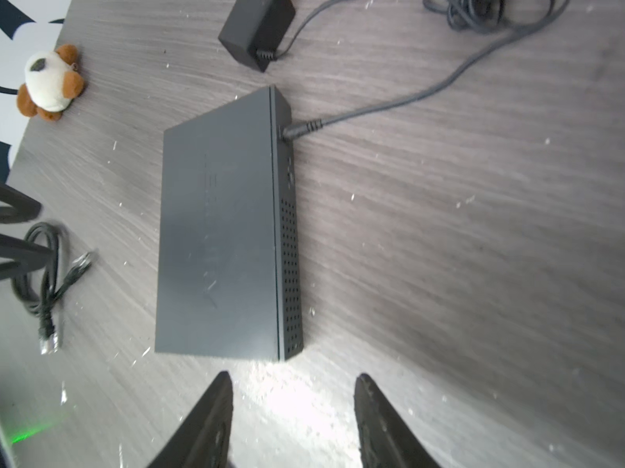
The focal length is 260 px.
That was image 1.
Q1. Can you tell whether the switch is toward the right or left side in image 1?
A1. left

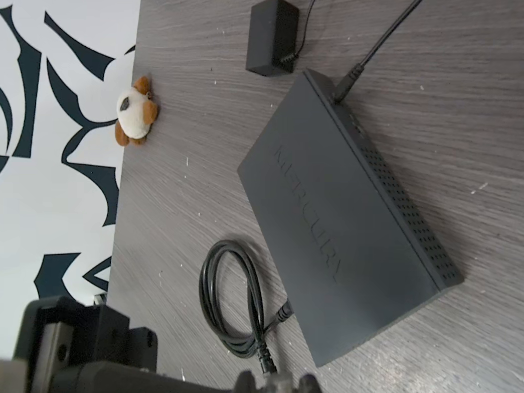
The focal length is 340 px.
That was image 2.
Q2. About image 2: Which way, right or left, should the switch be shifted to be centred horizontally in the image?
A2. left

